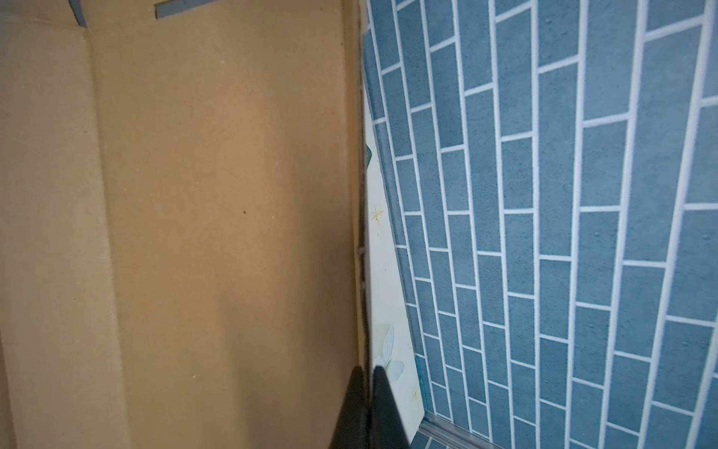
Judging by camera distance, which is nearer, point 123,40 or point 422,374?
point 123,40

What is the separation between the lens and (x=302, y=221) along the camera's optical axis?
0.122 meters

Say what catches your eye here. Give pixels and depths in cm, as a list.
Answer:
- cardboard [195, 195]: 13.6 cm

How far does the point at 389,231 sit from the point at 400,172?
0.098 m

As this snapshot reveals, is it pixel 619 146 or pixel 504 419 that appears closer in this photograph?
pixel 619 146

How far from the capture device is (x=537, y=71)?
0.289 meters

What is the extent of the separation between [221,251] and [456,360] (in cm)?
51.4

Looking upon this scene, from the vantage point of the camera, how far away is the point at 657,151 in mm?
256

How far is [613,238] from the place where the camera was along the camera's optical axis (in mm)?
299

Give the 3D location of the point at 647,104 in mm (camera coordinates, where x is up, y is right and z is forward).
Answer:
(122, 278, 249)

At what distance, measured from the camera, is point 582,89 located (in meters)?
0.273

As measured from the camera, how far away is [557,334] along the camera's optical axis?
37.5cm

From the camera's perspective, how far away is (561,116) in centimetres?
29.1

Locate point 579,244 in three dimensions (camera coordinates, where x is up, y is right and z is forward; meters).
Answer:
(-0.011, 0.272, 0.321)

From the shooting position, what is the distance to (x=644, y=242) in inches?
11.16

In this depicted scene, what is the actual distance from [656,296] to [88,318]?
1.717 feet

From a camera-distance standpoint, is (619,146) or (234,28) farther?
(619,146)

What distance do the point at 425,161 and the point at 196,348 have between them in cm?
36.8
